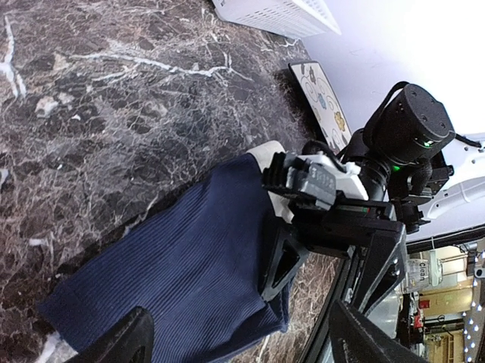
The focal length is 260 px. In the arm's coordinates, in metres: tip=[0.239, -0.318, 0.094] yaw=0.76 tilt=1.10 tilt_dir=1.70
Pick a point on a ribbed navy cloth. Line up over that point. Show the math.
Ribbed navy cloth: at (186, 266)
Spot straight below the gripper: (144, 304)
Offset right in the image ≈ 0.030 m
Offset up in the image ≈ 0.026 m
Image right, in the arm's axes = (cos(yaw), sin(yaw)) = (cos(0.76), sin(0.76)) = (0.725, 0.689)
Image up, in the arm's axes = (-sin(yaw), cos(yaw)) = (-0.689, 0.725)
Move = offset right × image right + offset up × image up = 0.030 × (0.725, 0.689) + 0.026 × (-0.689, 0.725) = (0.004, 0.040) m
Goal = tip + move = (0.239, -0.318) + (0.004, 0.040) = (0.243, -0.278) m
Distance to move = √(0.004² + 0.040²) = 0.040 m
Already lined up (within 0.02 m)? 0.040 ≥ 0.02, so no
